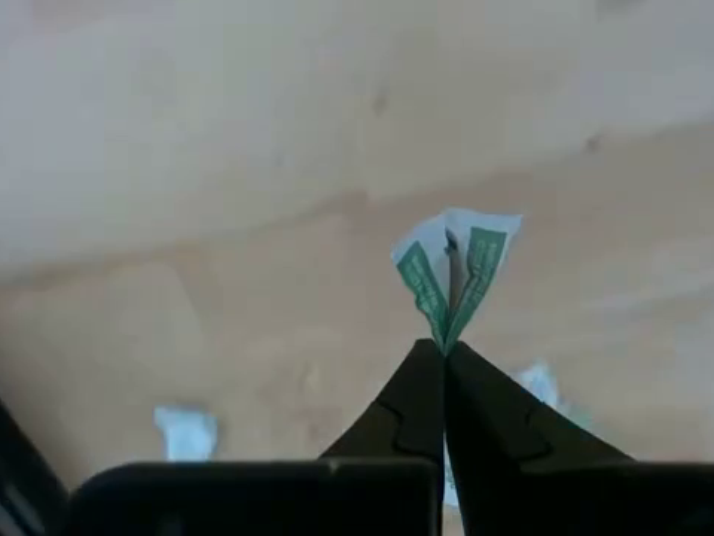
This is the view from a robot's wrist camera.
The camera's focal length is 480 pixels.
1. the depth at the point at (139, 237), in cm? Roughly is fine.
21 centimeters.
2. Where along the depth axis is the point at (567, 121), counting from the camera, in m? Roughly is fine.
0.18 meters.
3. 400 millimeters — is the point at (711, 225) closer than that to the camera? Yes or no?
Yes.
